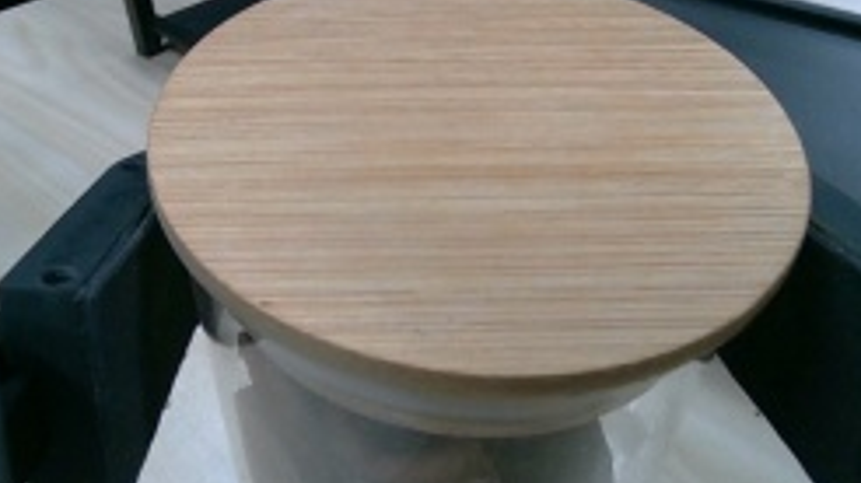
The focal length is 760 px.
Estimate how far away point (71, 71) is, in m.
0.349
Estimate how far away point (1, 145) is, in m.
0.301
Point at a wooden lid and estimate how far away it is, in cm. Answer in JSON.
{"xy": [484, 183], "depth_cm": 6.2}
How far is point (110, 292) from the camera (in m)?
0.066
